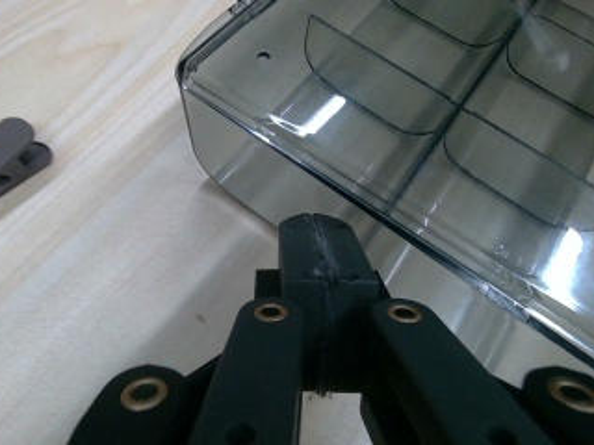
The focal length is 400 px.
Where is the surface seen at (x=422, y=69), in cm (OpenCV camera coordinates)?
(5.2, -6.4, 17.0)

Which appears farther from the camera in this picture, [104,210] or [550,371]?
[104,210]

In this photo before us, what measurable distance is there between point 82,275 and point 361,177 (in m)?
0.098

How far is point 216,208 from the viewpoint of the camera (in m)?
0.135

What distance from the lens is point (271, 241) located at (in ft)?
0.437

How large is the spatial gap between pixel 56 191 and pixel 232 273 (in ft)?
0.215

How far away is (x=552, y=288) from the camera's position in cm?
13.6

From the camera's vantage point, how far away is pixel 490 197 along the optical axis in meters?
0.149

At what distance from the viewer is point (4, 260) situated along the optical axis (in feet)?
0.392

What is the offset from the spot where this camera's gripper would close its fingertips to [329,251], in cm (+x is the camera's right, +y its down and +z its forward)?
(0.3, -0.1, -2.8)

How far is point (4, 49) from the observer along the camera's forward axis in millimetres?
149

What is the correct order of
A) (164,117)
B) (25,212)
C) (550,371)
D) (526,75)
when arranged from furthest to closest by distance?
(526,75)
(164,117)
(25,212)
(550,371)

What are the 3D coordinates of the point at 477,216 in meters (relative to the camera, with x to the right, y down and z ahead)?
(0.063, -0.002, 0.145)

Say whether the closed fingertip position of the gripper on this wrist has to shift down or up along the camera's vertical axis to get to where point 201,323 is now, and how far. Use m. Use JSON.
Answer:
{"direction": "down", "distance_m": 0.023}

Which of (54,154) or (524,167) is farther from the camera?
(524,167)

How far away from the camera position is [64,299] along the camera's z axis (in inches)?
4.63

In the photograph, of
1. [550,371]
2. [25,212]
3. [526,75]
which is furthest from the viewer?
[526,75]

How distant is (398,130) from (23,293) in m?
0.139

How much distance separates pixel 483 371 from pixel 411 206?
0.090 m

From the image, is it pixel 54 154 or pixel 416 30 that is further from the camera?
pixel 416 30

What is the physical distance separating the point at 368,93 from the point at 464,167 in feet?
0.153

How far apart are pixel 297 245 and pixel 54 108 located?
4.49 inches

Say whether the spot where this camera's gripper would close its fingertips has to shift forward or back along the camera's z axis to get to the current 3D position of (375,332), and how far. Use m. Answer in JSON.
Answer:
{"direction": "back", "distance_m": 0.045}

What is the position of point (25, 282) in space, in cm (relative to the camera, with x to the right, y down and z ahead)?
(-8.3, 1.8, 11.8)

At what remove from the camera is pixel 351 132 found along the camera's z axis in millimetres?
153

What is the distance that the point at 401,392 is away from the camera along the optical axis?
0.059 m

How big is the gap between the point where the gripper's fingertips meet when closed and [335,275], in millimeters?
36
